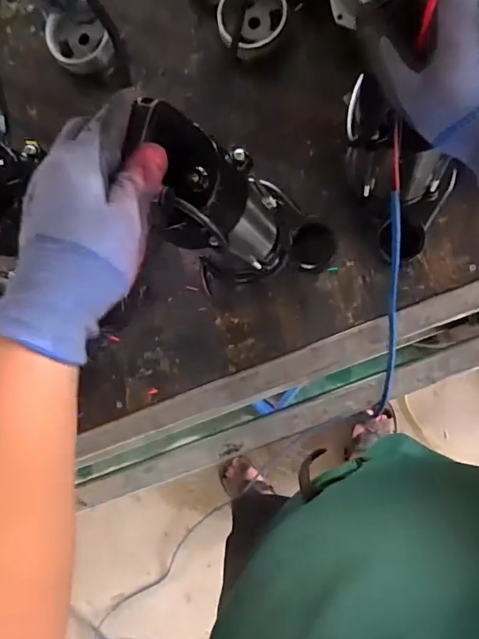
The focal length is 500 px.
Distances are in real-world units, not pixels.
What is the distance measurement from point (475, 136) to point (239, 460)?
1174mm

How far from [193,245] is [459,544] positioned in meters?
0.309

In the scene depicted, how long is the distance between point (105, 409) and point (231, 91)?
456mm

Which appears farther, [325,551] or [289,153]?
[289,153]

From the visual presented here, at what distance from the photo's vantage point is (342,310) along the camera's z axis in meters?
0.625

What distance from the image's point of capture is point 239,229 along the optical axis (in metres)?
0.554

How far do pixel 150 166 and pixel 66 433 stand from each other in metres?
0.180

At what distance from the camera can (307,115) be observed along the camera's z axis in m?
0.669

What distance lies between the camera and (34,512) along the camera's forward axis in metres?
0.296

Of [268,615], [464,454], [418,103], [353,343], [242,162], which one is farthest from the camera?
[464,454]

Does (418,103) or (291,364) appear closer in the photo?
(418,103)

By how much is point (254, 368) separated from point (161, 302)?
153 mm

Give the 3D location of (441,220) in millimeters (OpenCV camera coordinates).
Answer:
(251, -122, 611)

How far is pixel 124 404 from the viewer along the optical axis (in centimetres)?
66.8

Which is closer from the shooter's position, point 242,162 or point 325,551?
point 325,551

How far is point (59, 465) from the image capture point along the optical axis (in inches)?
12.31

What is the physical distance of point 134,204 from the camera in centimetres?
32.4

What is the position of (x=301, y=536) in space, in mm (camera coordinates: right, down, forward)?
(45, 157, 349)

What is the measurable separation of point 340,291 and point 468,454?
3.053 feet

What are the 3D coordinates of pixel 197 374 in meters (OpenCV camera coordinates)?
(-0.055, 0.074, 0.659)

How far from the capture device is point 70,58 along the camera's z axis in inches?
27.91

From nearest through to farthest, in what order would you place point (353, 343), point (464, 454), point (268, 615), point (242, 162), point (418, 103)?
point (268, 615)
point (418, 103)
point (242, 162)
point (353, 343)
point (464, 454)

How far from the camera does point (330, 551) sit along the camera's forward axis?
0.315 m
